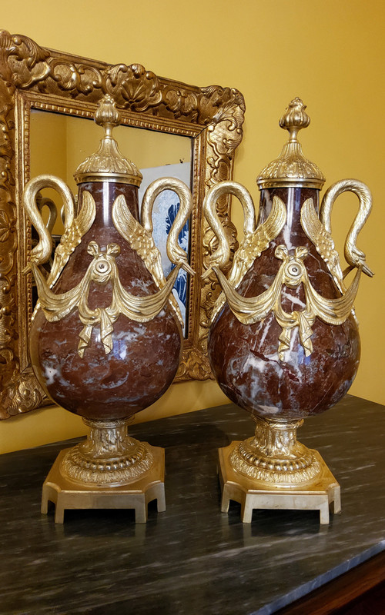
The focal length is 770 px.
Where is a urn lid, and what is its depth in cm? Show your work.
Pixel: (292, 155)
Edge pixels: (289, 186), (298, 98)
Size in the image = sqrt((298 - 289)^2 + (186 - 98)^2) = 88 px
Physical size: about 11.5 cm
Depth = focal length * physical size / size in the image = 770 * 11.5 / 88 = 100.6 cm
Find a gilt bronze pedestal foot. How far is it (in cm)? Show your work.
Pixel: (106, 473)
Edge pixels: (43, 484), (163, 464)
Size in the image = sqrt((163 - 43)^2 + (484 - 464)^2) = 122 px
Physical size: about 16.1 cm
Depth = focal length * physical size / size in the image = 770 * 16.1 / 122 = 101.6 cm
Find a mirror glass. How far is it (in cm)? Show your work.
Pixel: (133, 145)
Edge pixels: (31, 121), (189, 228)
Size in the image = sqrt((189 - 31)^2 + (228 - 121)^2) = 191 px
Physical size: about 29.1 cm
Depth = focal length * physical size / size in the image = 770 * 29.1 / 191 = 117.3 cm
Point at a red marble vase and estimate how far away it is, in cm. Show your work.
Pixel: (283, 310)
Edge pixels: (274, 486), (296, 98)
Size in the image = sqrt((296 - 274)^2 + (486 - 98)^2) = 389 px
Physical size: about 50.2 cm
Depth = focal length * physical size / size in the image = 770 * 50.2 / 389 = 99.4 cm
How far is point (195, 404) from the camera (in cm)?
145.3
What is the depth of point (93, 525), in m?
0.990
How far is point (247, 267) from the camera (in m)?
1.019
